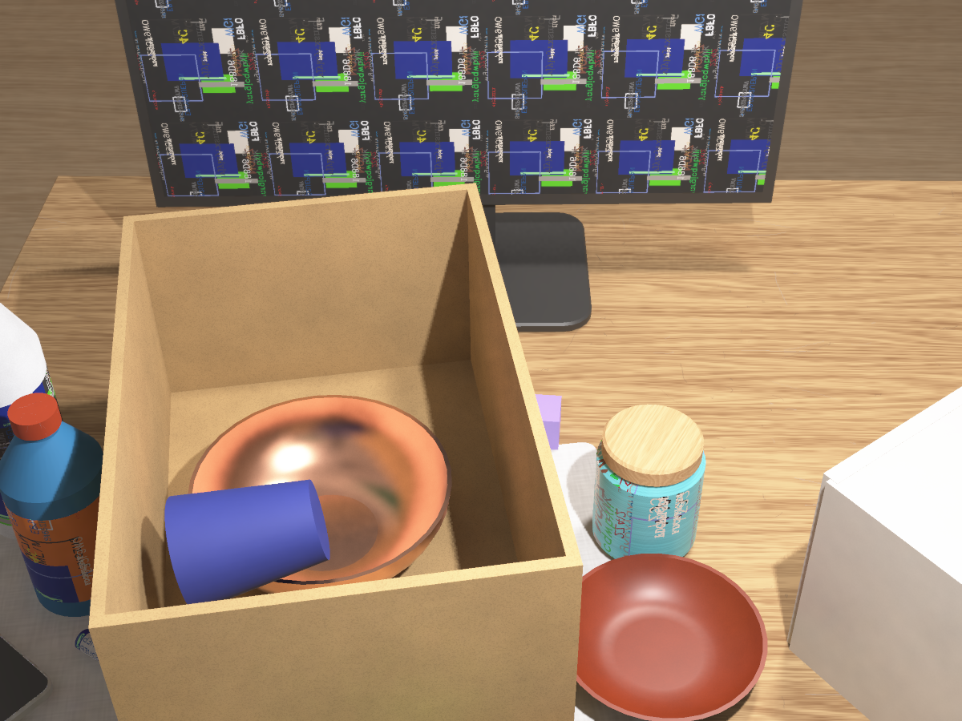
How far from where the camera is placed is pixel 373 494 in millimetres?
980

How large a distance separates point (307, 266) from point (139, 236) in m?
0.126

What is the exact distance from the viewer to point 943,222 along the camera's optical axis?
125.4cm

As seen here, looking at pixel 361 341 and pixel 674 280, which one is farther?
pixel 674 280

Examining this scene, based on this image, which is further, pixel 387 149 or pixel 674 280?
pixel 674 280

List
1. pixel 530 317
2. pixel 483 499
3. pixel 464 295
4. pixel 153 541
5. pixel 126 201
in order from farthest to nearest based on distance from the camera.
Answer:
1. pixel 126 201
2. pixel 530 317
3. pixel 464 295
4. pixel 483 499
5. pixel 153 541

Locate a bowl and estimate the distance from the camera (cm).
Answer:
(352, 475), 99.2 cm

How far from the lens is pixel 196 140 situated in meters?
1.107

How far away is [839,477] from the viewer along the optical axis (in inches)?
30.77

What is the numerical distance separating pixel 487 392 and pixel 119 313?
0.921 ft

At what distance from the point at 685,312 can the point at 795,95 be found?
198.2 centimetres

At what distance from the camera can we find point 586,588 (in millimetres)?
895

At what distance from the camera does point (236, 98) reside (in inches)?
42.58

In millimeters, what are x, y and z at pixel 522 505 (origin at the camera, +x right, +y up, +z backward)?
(27, -95, -879)

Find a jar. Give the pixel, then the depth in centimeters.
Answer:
(648, 482), 87.8 centimeters

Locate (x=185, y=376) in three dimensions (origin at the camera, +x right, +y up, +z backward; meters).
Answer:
(-0.236, -0.013, -1.068)

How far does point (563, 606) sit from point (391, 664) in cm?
10.2

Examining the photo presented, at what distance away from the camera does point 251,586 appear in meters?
0.822

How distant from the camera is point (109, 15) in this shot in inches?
131.01
